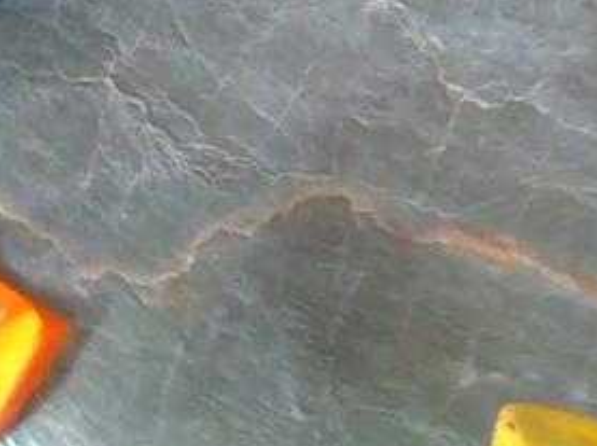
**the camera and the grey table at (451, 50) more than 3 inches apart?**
Yes.

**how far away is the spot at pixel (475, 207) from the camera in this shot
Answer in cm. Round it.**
18 centimeters.

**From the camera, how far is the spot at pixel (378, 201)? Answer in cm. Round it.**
18 centimeters.

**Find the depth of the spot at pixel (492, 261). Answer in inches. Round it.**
7 inches.

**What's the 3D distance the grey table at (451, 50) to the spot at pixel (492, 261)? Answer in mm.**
44 millimeters.

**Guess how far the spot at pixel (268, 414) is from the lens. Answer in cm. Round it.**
18 centimeters.

